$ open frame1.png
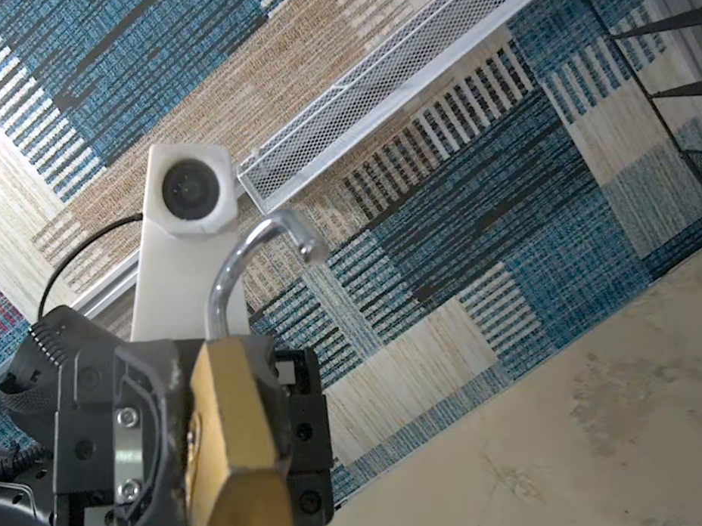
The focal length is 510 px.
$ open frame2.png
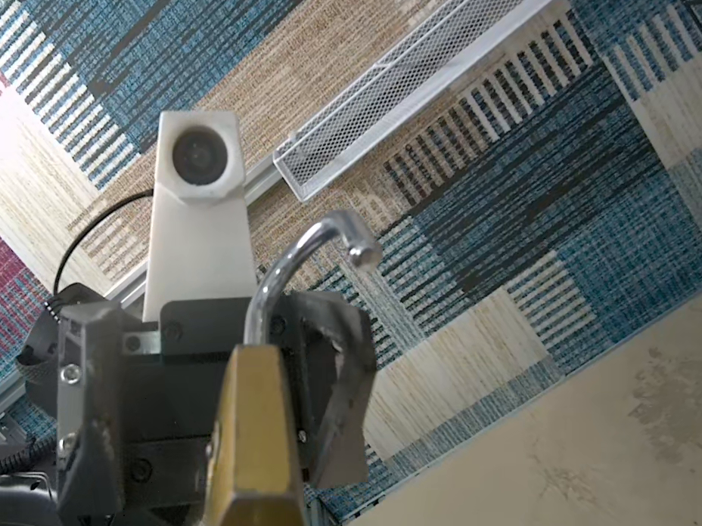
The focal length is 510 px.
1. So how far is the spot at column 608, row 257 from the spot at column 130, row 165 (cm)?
About 58.6 cm.
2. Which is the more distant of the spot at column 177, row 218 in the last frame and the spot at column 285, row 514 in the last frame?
That's the spot at column 177, row 218 in the last frame.
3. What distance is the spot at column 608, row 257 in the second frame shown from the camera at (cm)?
It's roughly 68.6 cm from the lens.
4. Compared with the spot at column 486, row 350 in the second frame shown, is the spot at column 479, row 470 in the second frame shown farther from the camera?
No
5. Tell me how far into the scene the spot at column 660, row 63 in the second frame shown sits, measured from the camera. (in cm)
63.9 cm or so.
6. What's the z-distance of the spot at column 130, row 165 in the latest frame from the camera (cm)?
Roughly 58.8 cm from the viewpoint.
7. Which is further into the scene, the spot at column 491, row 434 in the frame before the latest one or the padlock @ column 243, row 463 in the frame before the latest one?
The spot at column 491, row 434 in the frame before the latest one is the farther one.
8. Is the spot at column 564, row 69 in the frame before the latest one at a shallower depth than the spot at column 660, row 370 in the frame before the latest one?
No
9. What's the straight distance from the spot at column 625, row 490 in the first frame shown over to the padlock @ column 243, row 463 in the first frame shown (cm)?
Roughly 48.8 cm in a straight line.
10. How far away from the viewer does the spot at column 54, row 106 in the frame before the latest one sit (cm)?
Around 56.0 cm.
